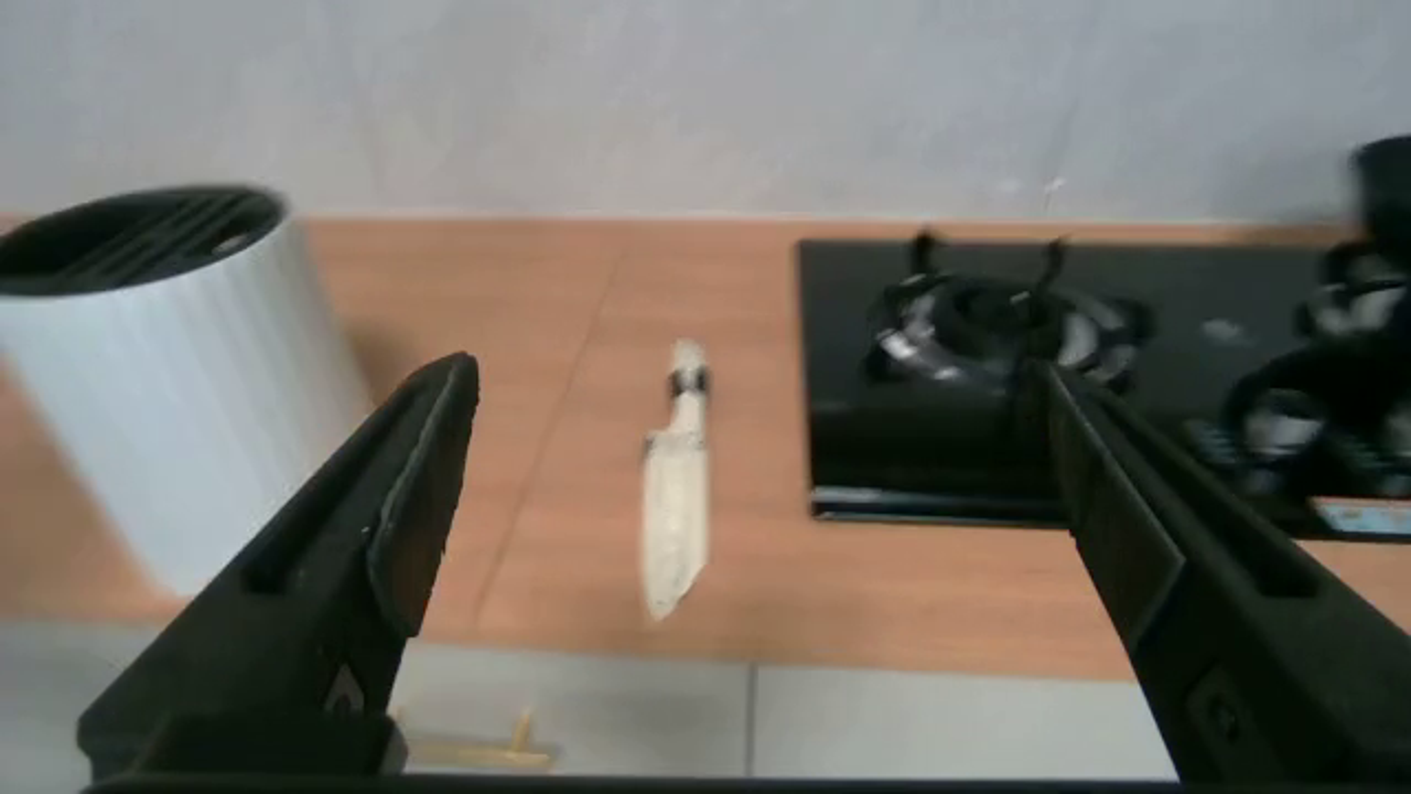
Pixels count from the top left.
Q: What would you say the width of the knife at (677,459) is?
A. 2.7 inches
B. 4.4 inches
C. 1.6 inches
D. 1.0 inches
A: C
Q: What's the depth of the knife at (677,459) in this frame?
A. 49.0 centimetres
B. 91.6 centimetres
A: A
